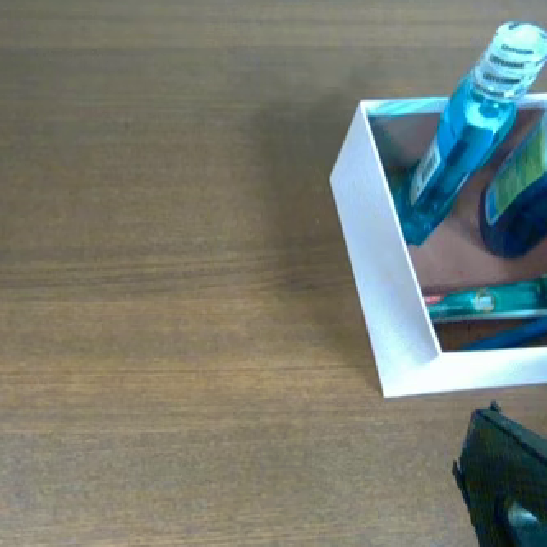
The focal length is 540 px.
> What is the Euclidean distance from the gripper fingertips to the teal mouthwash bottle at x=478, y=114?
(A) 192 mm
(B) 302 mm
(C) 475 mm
B
